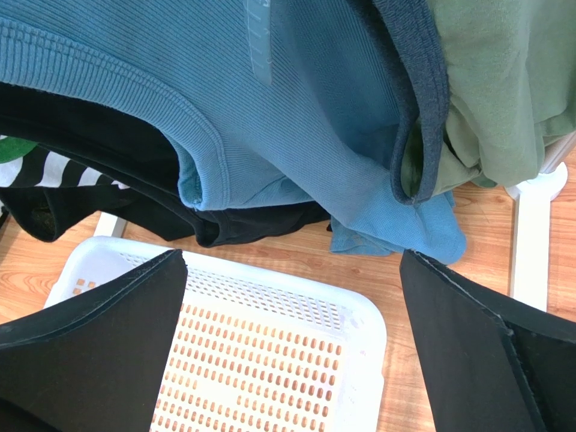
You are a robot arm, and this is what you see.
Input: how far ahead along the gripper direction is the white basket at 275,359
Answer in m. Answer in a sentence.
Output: The axial distance from the jaws to the white basket is 0.070 m.
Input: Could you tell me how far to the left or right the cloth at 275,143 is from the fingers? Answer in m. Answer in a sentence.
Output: The TCP must translate sideways to align with the cloth at 275,143, by 0.009 m to the left.
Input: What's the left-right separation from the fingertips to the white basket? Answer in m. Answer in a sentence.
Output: Laterally, the white basket lies away from the gripper tips by 0.019 m to the left.
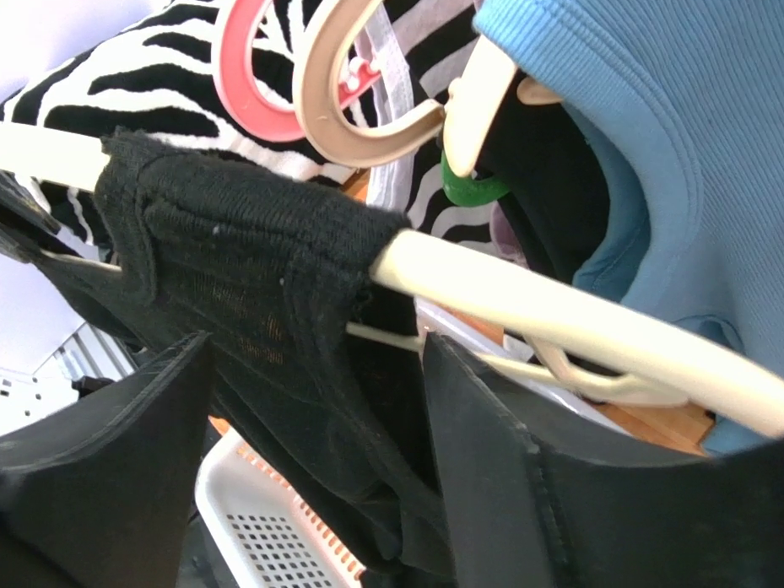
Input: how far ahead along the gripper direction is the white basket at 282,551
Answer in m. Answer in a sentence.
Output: The axial distance from the jaws to the white basket at 282,551 is 0.036 m.
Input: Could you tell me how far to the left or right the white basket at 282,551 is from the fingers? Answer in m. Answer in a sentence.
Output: The TCP must translate sideways to align with the white basket at 282,551, by 0.031 m to the left.
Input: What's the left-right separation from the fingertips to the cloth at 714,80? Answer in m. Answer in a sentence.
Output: Laterally, the cloth at 714,80 lies away from the gripper tips by 0.121 m to the right.
